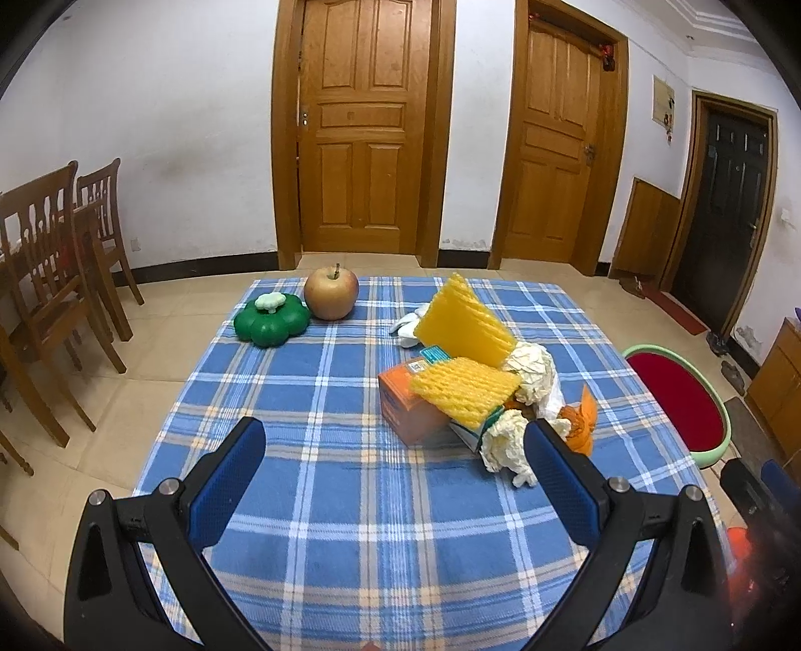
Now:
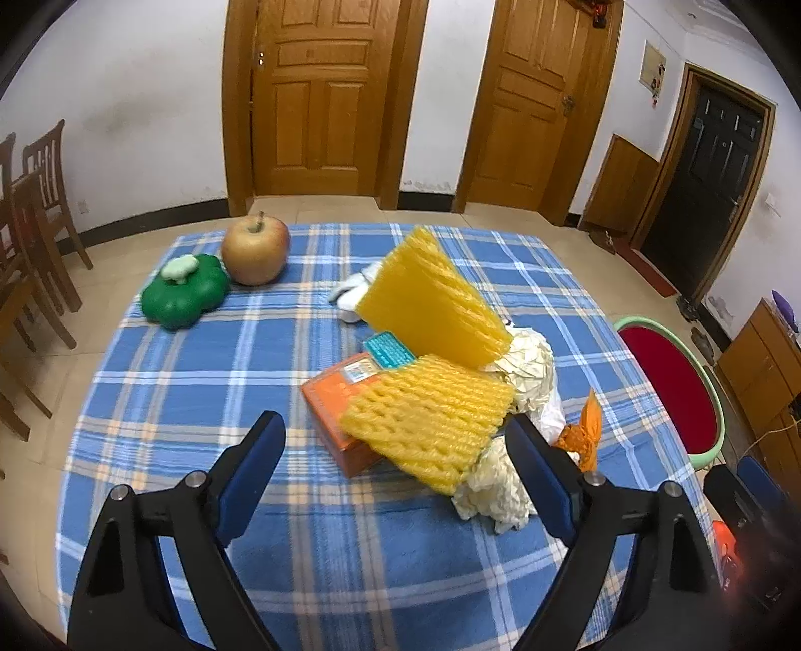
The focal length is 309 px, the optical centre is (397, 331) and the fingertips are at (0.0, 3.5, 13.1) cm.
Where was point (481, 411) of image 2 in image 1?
[497, 386]
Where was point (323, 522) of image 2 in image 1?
[386, 474]
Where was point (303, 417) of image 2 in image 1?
[372, 406]
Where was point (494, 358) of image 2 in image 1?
[505, 355]
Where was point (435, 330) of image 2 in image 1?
[467, 340]
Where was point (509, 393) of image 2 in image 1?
[517, 380]
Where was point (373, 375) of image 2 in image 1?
[427, 366]
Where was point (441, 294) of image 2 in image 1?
[470, 314]
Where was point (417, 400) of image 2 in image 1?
[456, 377]
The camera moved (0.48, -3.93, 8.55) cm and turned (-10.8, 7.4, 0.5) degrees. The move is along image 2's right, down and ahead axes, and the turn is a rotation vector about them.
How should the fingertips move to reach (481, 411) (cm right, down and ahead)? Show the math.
Same point in image 1: (497, 386)
Lens distortion: small
Corrected for the turn = (497, 386) rotated by (10.8, -7.4, -0.5) degrees = (453, 326)
Parallax in y = 326 - 411 = -85 px
Pixels from centre = 326 - 331 = -5 px
Depth = (focal length * move down - pixels from centre * move ahead) / parallax = (309 * (-3.93) - (-5) * 8.55) / (-85) = (-1214.37 - (-42.75)) / (-85) = -1171.62 / (-85) = 13.8 cm
Right of the camera ≈ 4.0 cm
Down from the camera ≈ 3.8 cm
From the fingertips = (right, down, depth) - fingertips = (4.0, 3.8, 13.8) - (0.0, 3.5, 13.1) = (4.0, 0.3, 0.7) cm
Between the fingers? maybe
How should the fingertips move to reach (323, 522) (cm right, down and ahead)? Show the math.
Same point in image 1: (386, 474)
Lens distortion: too large to triangulate
Depth by eye ≈ 14.2 cm
Right of the camera ≈ -4.0 cm
Down from the camera ≈ 10.5 cm
From the fingertips = (right, down, depth) - fingertips = (-4.0, 10.5, 14.2) - (0.0, 3.5, 13.1) = (-4.0, 7.0, 1.1) cm
Between the fingers? no
